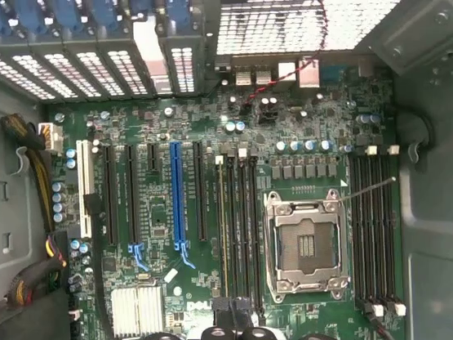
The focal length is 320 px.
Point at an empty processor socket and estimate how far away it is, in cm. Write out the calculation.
Position in the image: (307, 245)
Edge pixels: (303, 200), (308, 292)
Apparent size = √((308 − 303)² + (292 − 200)²) = 92 px
Physical size ≈ 8.4 cm
Depth = focal length × physical size ÷ apparent size = 320 × 8.4 ÷ 92 = 29.2 cm
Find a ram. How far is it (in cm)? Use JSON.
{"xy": [222, 228], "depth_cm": 29.4}
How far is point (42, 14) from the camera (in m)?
0.175
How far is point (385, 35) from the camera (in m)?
0.228
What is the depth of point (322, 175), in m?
0.292
